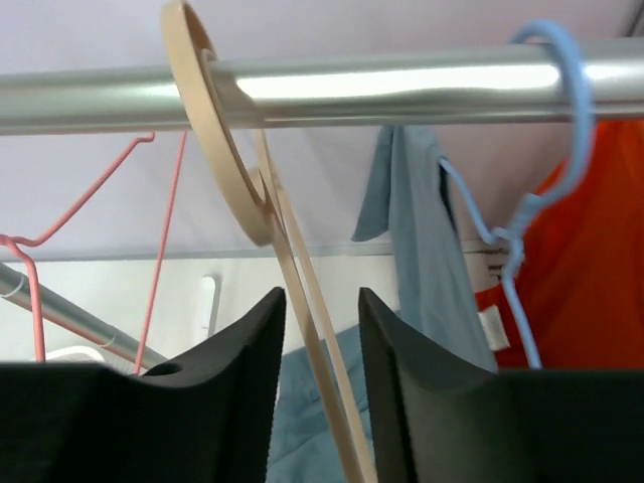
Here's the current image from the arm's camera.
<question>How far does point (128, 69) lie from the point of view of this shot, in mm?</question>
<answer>about 119 millimetres</answer>
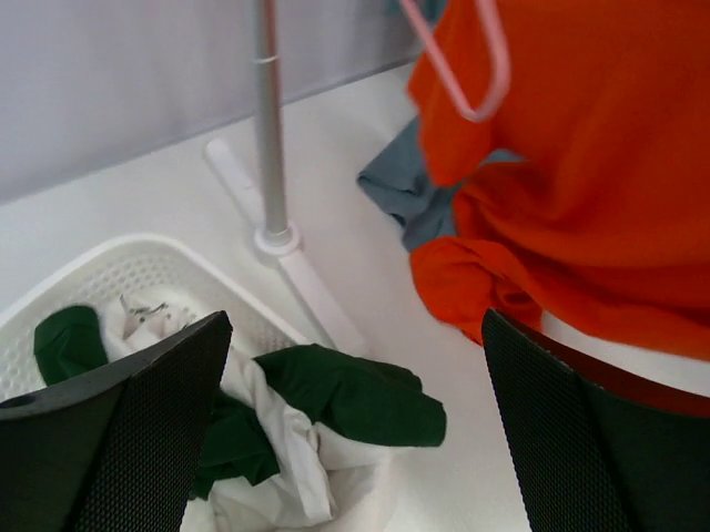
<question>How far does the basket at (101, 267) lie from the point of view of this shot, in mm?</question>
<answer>about 431 millimetres</answer>
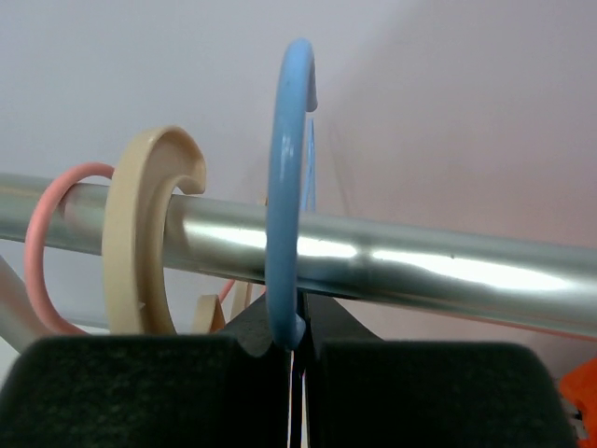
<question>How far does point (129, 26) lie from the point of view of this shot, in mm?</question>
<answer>about 328 millimetres</answer>
